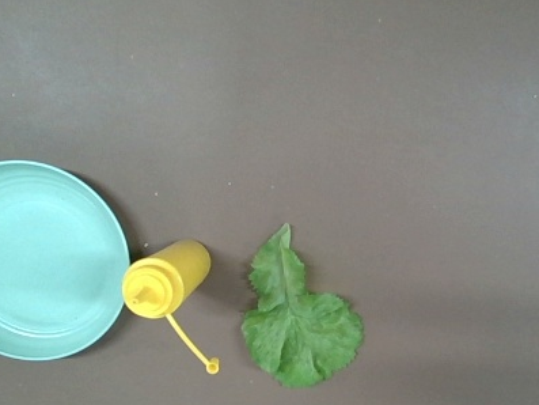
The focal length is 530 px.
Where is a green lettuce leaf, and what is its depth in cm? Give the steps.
Location: (303, 335)
Endpoints: (251, 267), (333, 372)
Size in the image = √((333 − 251)² + (372 − 267)²) = 133 px
True size ≈ 14.1 cm
Distance = focal length × true size / size in the image = 530 × 14.1 / 133 = 56.2 cm
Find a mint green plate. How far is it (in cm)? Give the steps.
Location: (26, 256)
Endpoints: (11, 356), (38, 163)
Size in the image = √((38 − 11)² + (356 − 163)²) = 195 px
True size ≈ 19.6 cm
Distance = focal length × true size / size in the image = 530 × 19.6 / 195 = 53.3 cm
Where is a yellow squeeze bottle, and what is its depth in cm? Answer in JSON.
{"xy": [158, 283], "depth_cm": 39.0}
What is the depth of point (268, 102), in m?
0.51
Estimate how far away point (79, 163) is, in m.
0.52
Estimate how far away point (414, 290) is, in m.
0.55
